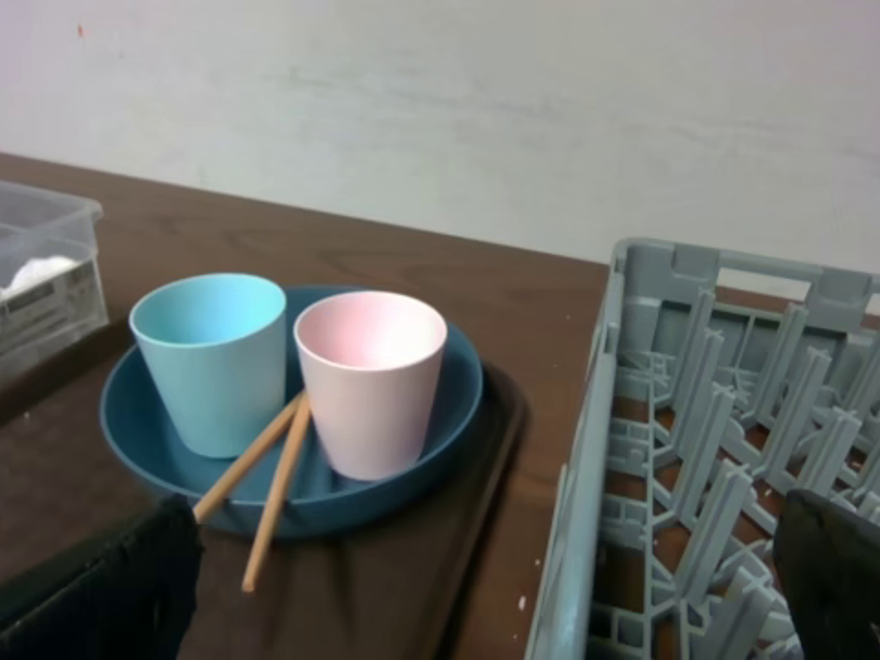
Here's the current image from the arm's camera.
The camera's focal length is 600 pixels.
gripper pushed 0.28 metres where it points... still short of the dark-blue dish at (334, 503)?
No.
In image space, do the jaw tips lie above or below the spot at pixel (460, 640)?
Above.
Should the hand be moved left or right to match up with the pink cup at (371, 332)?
left
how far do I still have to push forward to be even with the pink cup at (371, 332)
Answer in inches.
8.8
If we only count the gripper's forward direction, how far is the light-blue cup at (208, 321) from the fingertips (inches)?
9.1
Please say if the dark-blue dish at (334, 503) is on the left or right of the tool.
left
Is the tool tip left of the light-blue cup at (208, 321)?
No.
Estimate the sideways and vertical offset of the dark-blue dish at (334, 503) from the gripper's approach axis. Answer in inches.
2.5 to the left / 4.4 down
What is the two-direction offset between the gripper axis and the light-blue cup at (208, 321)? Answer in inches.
5.9 to the left / 2.5 down
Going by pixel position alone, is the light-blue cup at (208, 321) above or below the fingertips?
Above.
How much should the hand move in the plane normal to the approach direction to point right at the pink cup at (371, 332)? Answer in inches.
2.3 to the left / 2.7 down
